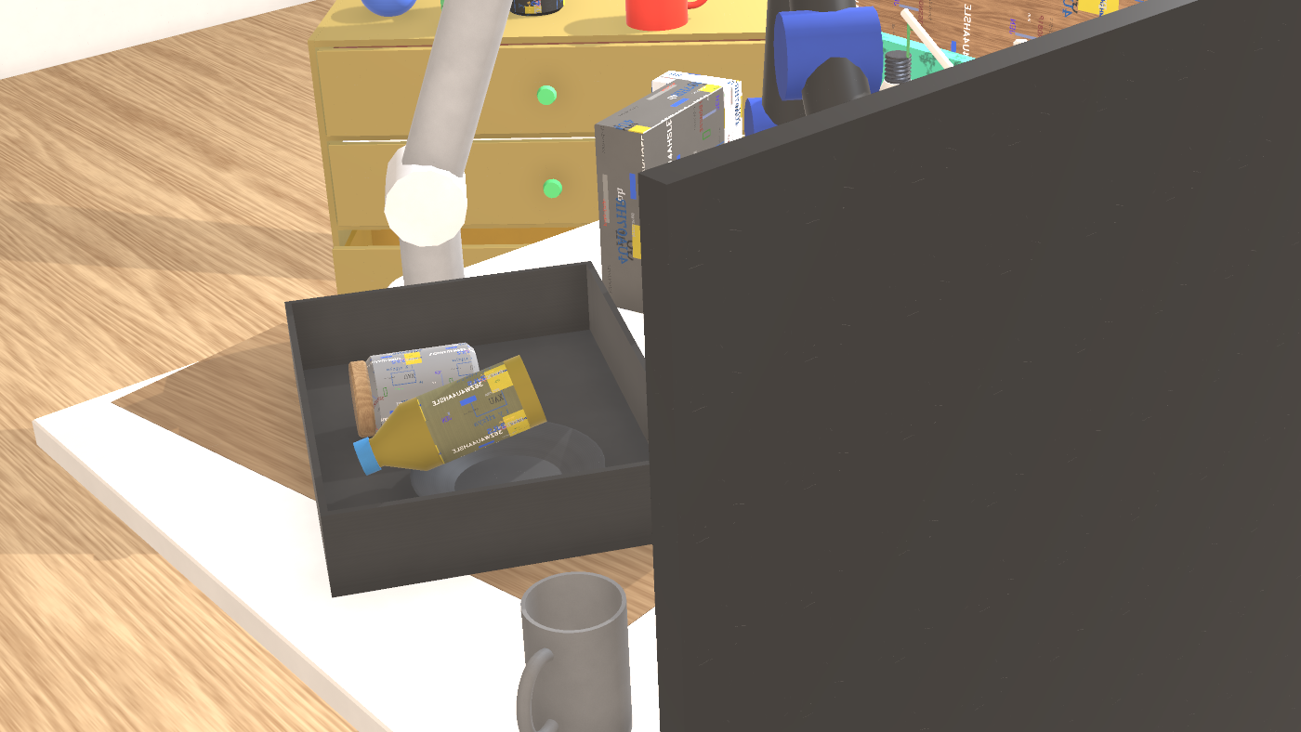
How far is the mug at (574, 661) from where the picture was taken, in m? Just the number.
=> 1.19
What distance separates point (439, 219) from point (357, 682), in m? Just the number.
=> 0.58
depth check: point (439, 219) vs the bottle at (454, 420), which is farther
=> point (439, 219)
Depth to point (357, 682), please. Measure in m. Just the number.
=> 1.31
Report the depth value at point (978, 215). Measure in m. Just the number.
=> 0.94
